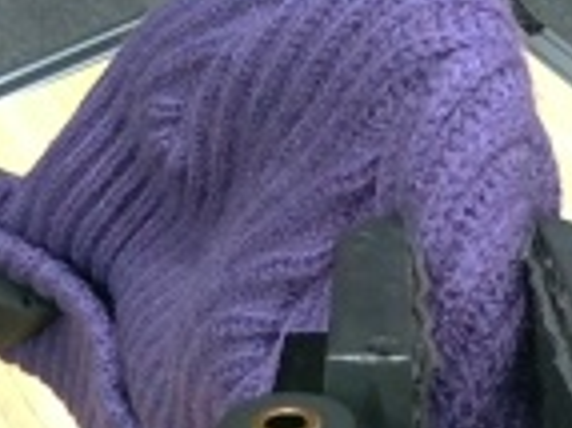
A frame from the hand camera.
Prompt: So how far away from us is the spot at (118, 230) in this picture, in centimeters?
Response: 19.1

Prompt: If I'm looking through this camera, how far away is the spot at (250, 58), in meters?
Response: 0.146

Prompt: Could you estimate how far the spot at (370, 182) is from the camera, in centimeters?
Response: 11.8

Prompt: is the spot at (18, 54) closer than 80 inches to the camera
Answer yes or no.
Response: Yes.

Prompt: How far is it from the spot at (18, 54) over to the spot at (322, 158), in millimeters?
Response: 1425

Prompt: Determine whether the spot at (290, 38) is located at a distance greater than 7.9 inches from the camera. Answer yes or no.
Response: No.

